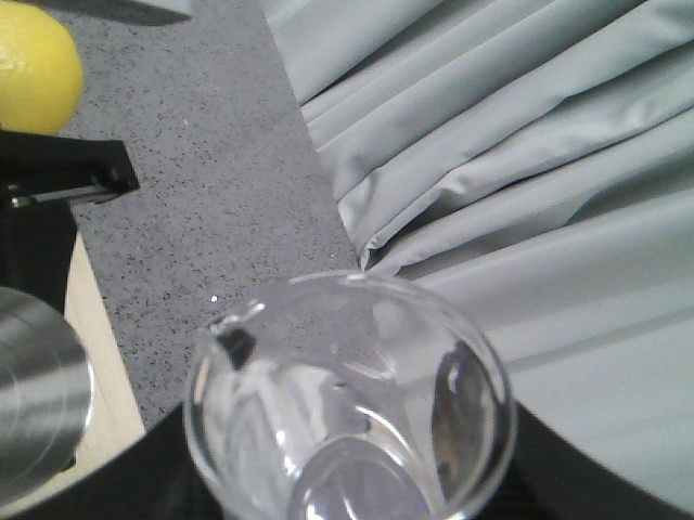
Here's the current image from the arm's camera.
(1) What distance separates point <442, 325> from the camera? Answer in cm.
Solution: 12.3cm.
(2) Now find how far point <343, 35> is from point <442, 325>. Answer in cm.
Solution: 51.9cm.
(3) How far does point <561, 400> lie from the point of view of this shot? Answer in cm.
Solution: 52.6cm.
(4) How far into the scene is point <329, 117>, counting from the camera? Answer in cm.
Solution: 59.3cm.
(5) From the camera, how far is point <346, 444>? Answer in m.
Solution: 0.118m.
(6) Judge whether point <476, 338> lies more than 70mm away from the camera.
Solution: Yes.
